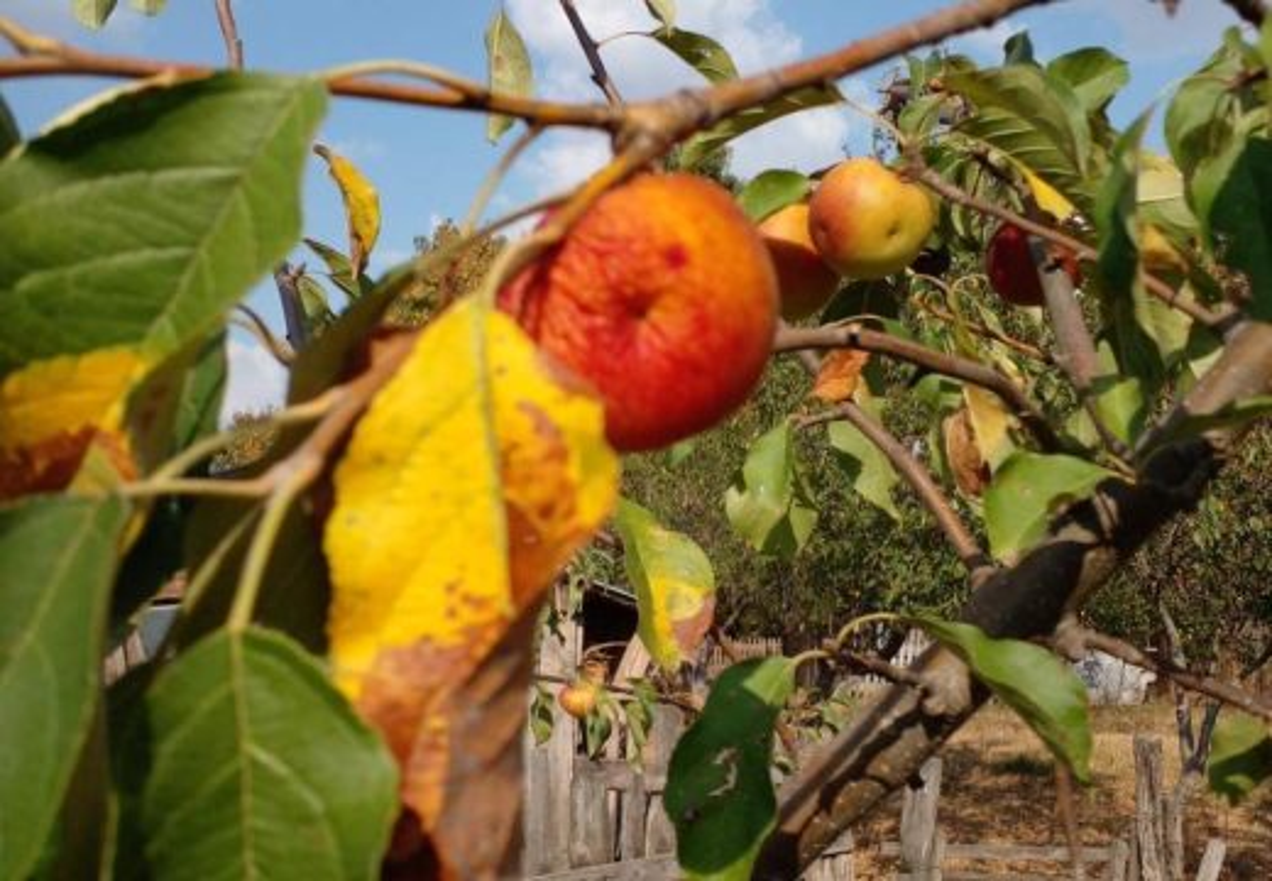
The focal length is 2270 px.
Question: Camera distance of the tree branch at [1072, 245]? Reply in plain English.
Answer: I'd say 944 millimetres.

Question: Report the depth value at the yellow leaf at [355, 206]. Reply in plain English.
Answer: Looks like 864 millimetres.

